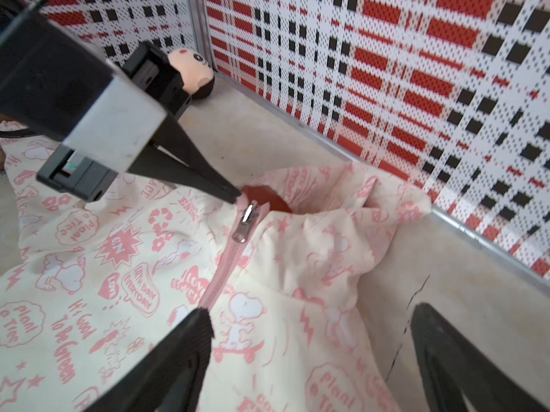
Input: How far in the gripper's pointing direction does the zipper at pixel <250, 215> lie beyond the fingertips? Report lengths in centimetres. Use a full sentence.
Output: The zipper at pixel <250, 215> lies ahead of the gripper tips, along the gripper axis, by 12.6 centimetres.
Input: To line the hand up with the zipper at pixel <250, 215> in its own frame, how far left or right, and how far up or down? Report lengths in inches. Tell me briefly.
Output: Go 2.1 inches to the left and 1.2 inches down.
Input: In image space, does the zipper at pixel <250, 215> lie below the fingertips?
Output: No.
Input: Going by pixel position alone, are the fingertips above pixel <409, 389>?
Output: Yes.
